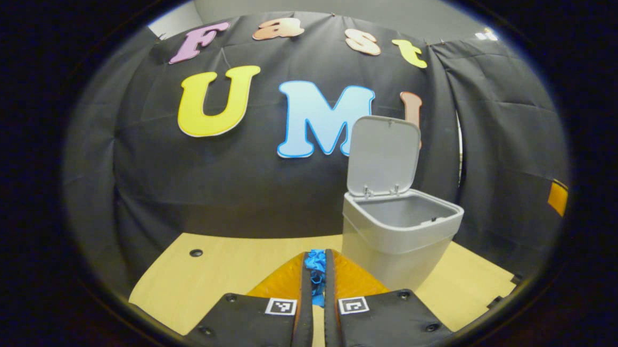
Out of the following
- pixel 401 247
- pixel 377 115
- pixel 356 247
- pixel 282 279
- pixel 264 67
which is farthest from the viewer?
pixel 377 115

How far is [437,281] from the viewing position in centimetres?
30.3

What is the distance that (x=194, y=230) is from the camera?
58.8cm

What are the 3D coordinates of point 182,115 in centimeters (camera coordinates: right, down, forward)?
(-50.7, -26.6, 50.7)

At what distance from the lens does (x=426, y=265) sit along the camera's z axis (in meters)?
0.241

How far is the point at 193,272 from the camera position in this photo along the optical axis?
1.201 ft

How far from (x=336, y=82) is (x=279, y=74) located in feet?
0.781

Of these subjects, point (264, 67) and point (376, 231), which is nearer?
point (376, 231)

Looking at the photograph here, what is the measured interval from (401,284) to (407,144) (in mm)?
393

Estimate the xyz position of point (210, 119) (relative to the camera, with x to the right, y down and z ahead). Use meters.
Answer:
(-0.373, -0.232, 0.538)

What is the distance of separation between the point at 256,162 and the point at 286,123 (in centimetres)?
19.7

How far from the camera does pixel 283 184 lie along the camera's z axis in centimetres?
61.9

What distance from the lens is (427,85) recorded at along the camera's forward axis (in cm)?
69.8

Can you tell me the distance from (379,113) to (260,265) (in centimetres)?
82.5

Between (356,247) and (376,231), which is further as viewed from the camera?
(356,247)

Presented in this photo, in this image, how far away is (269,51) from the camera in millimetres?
541

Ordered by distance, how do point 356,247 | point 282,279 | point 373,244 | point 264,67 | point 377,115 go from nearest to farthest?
point 282,279 → point 373,244 → point 356,247 → point 264,67 → point 377,115

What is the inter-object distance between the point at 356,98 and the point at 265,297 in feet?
2.393

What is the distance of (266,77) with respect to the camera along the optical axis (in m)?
0.554

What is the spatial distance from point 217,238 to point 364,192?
62.8cm

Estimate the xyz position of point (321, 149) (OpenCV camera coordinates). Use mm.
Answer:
(47, -101, 625)

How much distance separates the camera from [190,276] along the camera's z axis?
0.345 metres

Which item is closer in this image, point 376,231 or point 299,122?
point 376,231
